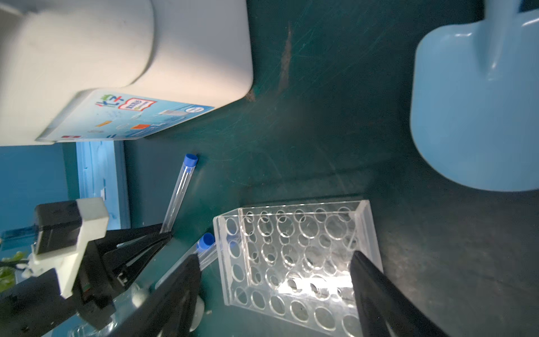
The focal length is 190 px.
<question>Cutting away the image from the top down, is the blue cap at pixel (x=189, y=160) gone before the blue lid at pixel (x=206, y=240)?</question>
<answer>yes</answer>
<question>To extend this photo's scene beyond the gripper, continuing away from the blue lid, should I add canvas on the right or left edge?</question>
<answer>right</answer>
